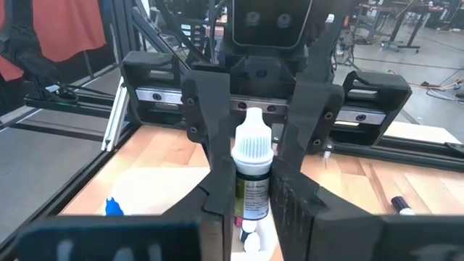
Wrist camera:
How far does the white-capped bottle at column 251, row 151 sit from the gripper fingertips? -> about 2 cm
